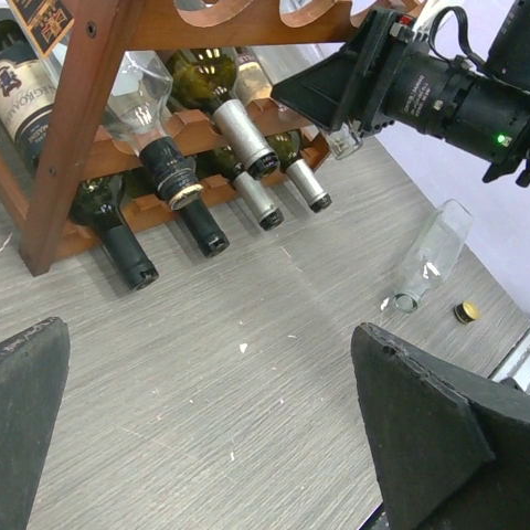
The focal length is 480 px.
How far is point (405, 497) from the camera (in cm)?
10.3
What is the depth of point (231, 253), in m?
0.535
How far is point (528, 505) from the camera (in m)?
0.064
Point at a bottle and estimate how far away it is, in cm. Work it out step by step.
Pixel: (422, 271)
Edge pixels: (412, 245), (451, 270)
Span in pixels = √((451 - 412)² + (270 - 245)²) = 46 px
Actual span ≈ 5.9 cm
Depth = focal length · actual span / span in pixels = 480 · 5.9 / 46 = 61.6 cm
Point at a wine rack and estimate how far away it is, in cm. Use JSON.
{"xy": [120, 27], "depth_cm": 24.1}
